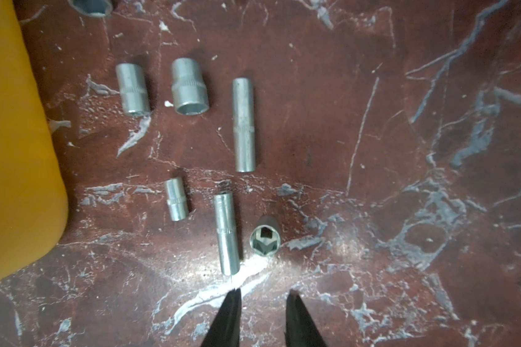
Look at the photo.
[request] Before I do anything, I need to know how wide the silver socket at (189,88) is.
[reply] About 17 mm.
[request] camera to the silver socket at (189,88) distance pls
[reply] About 108 mm.
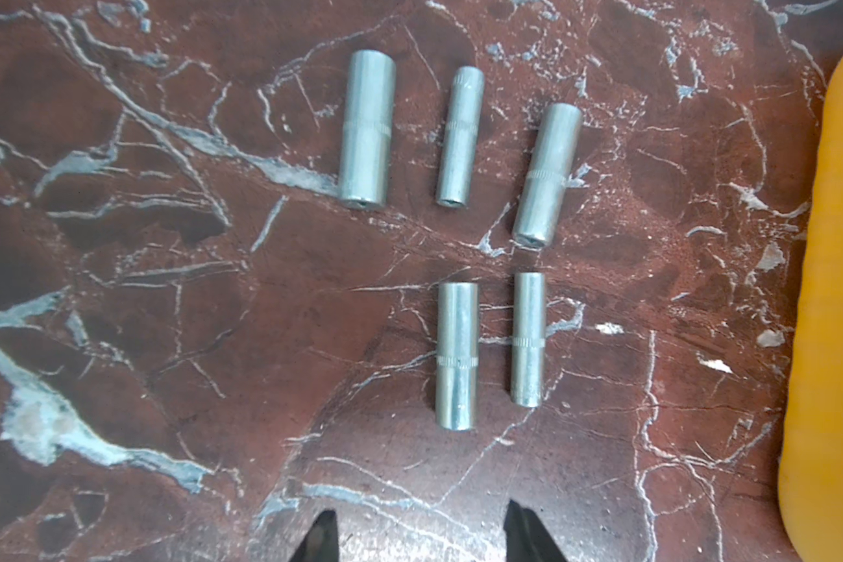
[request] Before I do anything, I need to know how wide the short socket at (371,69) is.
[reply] About 16 mm.
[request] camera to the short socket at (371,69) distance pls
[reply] About 146 mm.
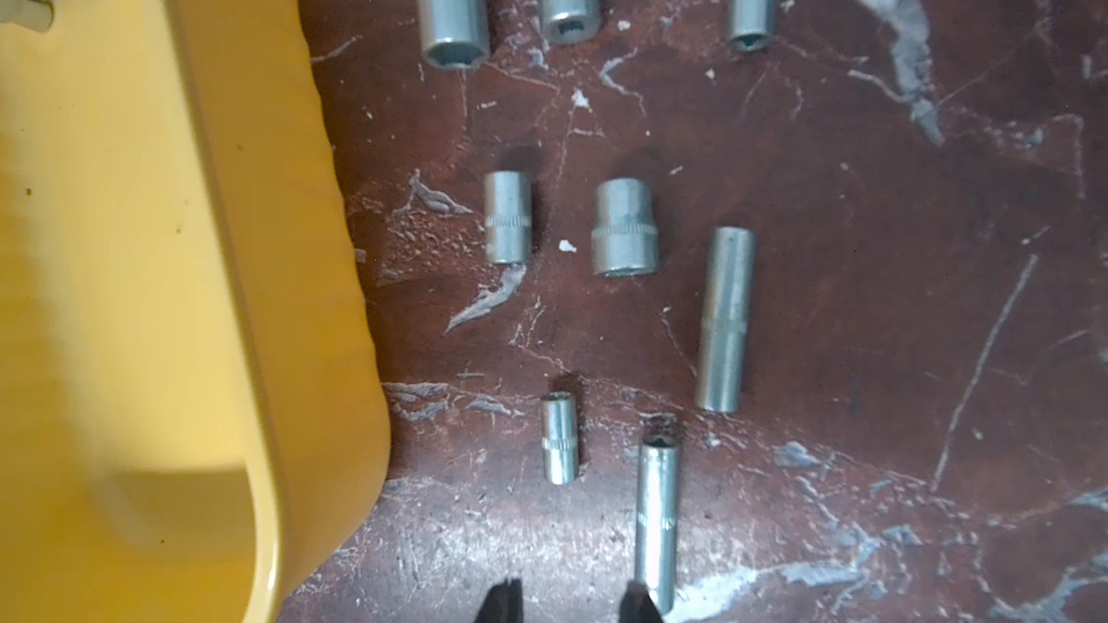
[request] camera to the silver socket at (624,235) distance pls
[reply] About 136 mm.
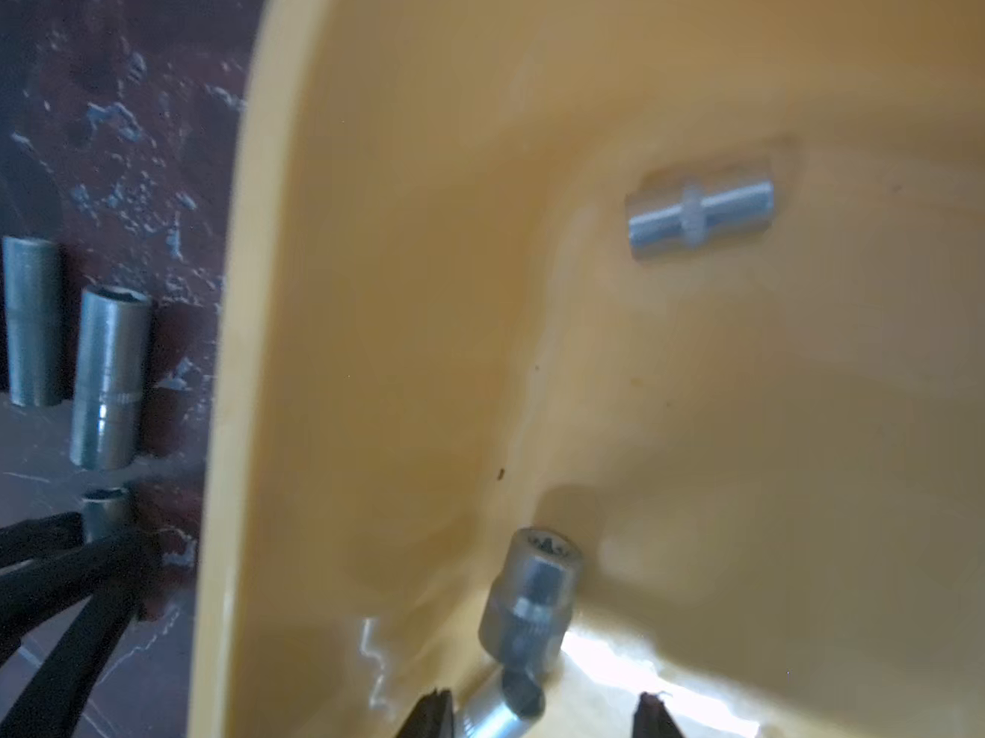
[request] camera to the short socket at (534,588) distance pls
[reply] About 102 mm.
